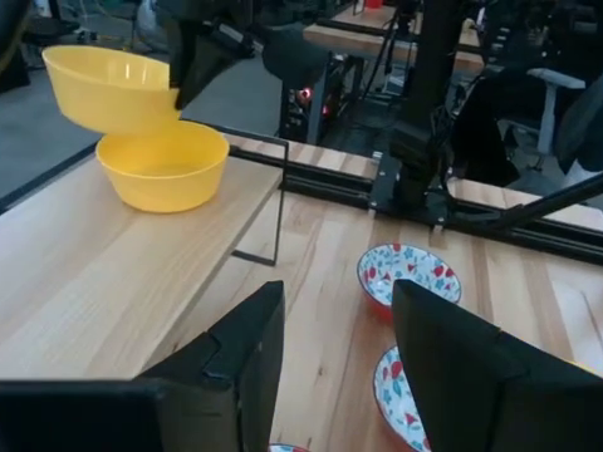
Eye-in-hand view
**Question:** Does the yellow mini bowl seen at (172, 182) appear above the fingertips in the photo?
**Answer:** yes

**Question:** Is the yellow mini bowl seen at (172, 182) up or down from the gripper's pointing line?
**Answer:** down

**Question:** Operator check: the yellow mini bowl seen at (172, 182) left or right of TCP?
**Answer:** left

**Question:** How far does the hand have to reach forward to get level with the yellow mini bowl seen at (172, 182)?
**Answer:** 24.0 cm

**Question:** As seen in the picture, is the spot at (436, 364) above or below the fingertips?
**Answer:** below

